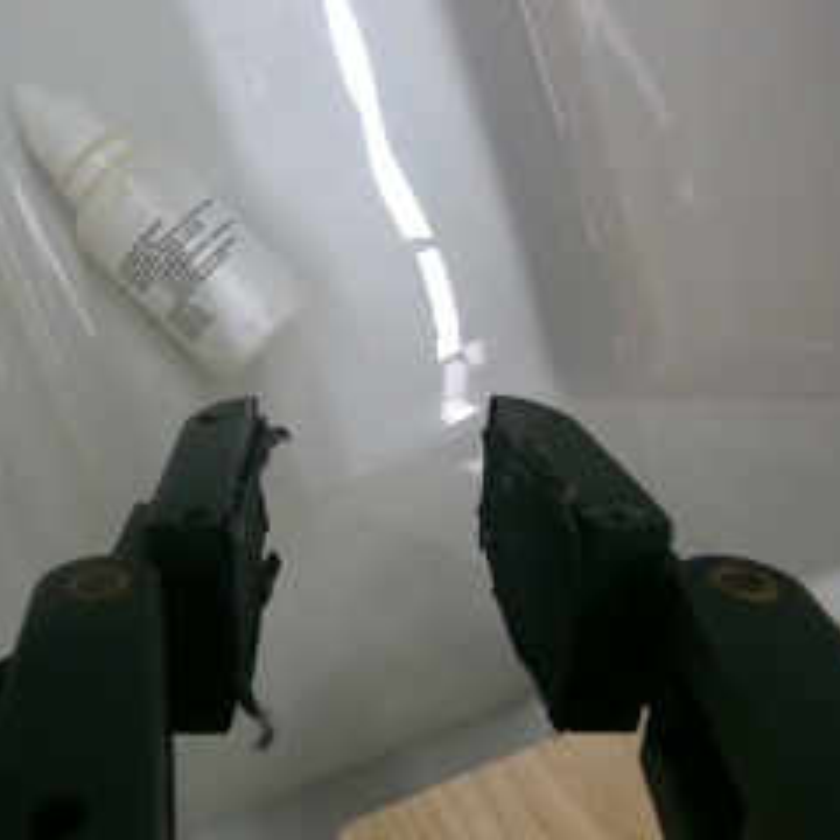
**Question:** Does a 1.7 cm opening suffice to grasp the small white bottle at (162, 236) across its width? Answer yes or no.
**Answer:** no

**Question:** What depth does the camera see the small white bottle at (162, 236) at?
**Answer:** About 19.6 cm.

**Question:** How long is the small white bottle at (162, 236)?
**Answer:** close to 9.0 cm

